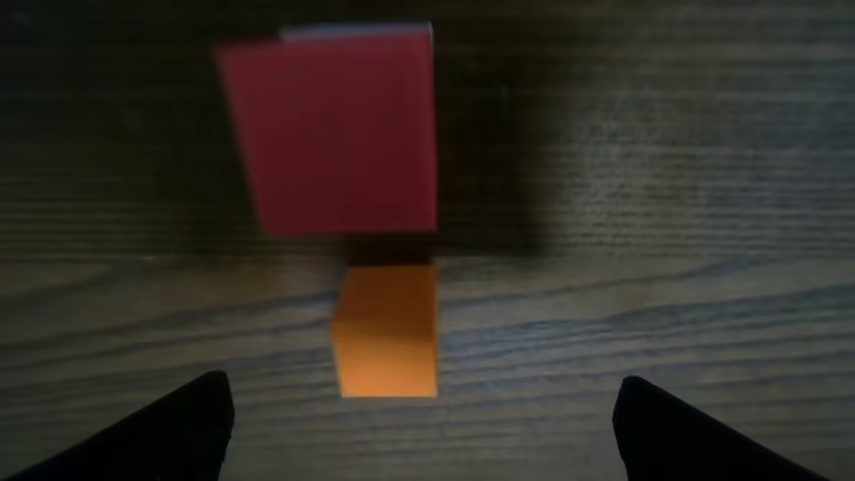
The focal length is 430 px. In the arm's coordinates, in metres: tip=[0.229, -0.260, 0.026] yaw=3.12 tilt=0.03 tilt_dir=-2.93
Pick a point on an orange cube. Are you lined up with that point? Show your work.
Orange cube: at (385, 333)
Where the gripper would land: (420, 366)
Offset right in the picture: about -0.008 m
Offset up in the picture: about 0.009 m
Picture right, in the arm's axes = (cos(yaw), sin(yaw)) = (cos(3.12), sin(3.12)) = (-1.000, 0.022)
Picture up, in the arm's axes = (-sin(yaw), cos(yaw)) = (-0.022, -1.000)
Move = offset right * picture right + offset up * picture up = -0.008 * (-1.000, 0.022) + 0.009 * (-0.022, -1.000) = (0.008, -0.009) m
New position = tip + move = (0.229, -0.260) + (0.008, -0.009) = (0.237, -0.269) m
Distance to move = sqrt(0.008^2 + (-0.009)^2) = 0.012 m
Lined up (within 0.02 m)? 0.012 < 0.02, so yes
